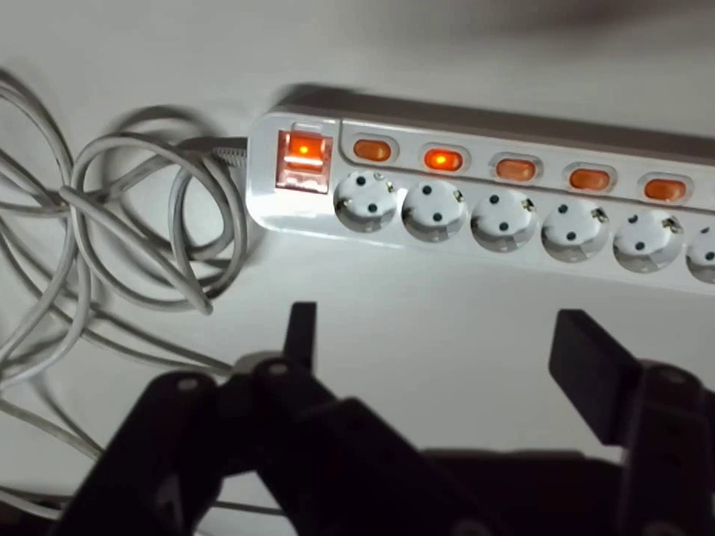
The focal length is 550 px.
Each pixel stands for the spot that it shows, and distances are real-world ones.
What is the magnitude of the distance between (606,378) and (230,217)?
0.903ft

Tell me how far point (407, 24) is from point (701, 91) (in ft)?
0.583

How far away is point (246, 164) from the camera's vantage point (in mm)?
333

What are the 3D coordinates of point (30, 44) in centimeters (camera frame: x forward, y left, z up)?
(35.2, 21.5, 14.7)

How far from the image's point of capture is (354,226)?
343mm

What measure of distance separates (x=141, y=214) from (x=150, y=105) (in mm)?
78

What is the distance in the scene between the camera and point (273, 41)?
339 mm

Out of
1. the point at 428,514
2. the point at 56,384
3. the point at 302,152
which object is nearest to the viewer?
the point at 428,514

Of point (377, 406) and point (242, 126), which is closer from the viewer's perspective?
point (242, 126)

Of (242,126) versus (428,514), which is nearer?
(428,514)

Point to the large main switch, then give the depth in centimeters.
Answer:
(304,152), 32.6 centimeters

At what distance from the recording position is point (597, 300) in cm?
38.9

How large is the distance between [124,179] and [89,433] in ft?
0.815

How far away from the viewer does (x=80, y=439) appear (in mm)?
478

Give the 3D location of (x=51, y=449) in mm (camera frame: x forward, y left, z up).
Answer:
(494, 283, -168)

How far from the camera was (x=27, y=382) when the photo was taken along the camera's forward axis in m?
0.462

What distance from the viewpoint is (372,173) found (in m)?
0.328

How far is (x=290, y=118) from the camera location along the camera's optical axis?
319mm
